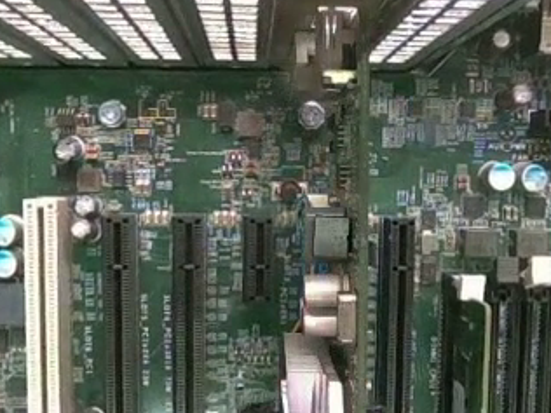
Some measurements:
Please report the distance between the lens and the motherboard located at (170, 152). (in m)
Looks like 0.20m.
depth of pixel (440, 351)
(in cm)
Roughly 21cm.
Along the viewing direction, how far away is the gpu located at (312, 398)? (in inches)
Maybe 5in.
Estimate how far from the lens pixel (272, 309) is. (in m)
Maybe 0.21m.
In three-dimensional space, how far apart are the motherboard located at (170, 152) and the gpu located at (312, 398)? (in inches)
Around 4in.
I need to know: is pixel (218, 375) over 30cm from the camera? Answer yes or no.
No.
